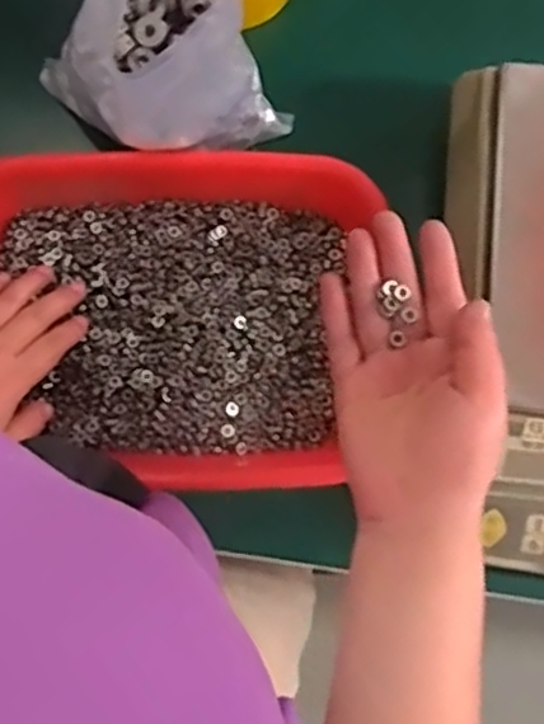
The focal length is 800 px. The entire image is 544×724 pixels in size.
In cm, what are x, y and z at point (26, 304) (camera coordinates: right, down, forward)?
(-15.9, -3.8, 50.5)

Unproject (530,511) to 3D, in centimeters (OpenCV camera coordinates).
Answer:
(15.7, 8.9, 52.5)

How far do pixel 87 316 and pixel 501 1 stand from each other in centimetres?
43.8

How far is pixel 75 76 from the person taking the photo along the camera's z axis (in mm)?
525

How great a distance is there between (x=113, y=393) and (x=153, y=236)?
112 mm

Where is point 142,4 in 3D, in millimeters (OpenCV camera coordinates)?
(-84, -236, 500)

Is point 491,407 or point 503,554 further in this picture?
point 503,554

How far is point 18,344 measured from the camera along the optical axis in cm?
48.8

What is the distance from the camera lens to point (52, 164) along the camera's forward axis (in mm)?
503

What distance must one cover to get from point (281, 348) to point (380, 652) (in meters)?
0.235

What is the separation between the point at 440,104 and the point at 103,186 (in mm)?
254

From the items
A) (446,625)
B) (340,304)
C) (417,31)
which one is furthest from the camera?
(417,31)

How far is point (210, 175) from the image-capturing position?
0.531 m

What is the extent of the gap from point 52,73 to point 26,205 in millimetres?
110

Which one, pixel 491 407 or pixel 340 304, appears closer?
pixel 491 407

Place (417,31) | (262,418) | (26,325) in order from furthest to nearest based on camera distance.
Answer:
(417,31), (262,418), (26,325)

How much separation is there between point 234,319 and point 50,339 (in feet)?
0.423

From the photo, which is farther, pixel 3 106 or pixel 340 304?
pixel 3 106

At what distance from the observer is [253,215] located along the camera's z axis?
1.838 ft

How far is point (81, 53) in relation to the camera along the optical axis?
1.665ft

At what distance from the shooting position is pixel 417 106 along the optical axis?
0.590m

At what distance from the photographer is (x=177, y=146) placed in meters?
0.503

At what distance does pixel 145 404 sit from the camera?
54.8cm
